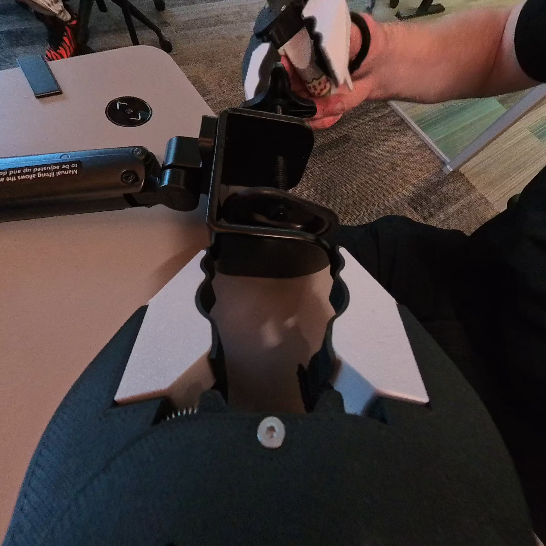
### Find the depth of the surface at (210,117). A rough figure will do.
13 cm from the camera.

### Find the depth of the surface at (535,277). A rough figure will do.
23 cm from the camera.

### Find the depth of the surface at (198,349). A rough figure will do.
7 cm from the camera.

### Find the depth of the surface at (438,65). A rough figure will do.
29 cm from the camera.

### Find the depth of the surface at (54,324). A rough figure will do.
13 cm from the camera.

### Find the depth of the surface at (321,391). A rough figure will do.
14 cm from the camera.

